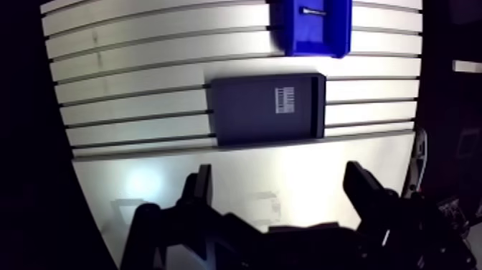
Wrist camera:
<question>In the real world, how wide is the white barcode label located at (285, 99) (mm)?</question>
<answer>roughly 36 mm</answer>
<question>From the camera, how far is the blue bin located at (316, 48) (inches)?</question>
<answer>roughly 18.1 in</answer>
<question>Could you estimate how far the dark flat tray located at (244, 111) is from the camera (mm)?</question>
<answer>roughly 521 mm</answer>
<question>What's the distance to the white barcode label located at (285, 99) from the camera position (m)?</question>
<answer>roughly 0.512 m</answer>
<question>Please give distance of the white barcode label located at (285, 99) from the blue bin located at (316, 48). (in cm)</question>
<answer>roughly 11.4 cm</answer>
